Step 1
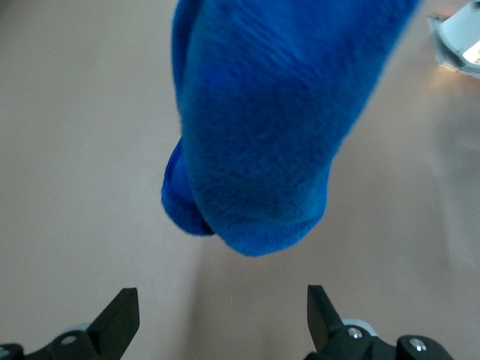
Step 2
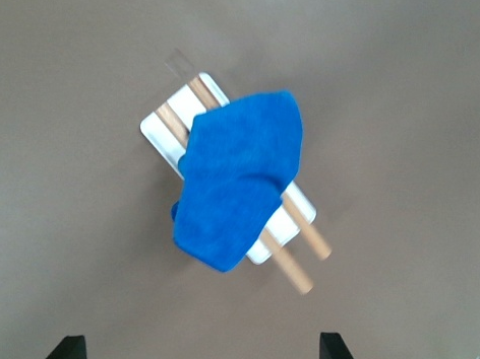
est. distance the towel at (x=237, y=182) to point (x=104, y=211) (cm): 23
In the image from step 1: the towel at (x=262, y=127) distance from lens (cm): 12
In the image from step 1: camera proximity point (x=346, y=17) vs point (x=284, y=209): point (x=346, y=17)
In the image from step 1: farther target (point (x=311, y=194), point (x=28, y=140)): point (x=28, y=140)
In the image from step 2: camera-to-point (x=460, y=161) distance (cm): 57
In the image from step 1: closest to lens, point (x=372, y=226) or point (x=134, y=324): point (x=134, y=324)
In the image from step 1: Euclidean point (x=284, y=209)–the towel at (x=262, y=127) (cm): 5
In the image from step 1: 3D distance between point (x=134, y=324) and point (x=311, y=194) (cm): 11
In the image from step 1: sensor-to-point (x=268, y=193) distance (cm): 14
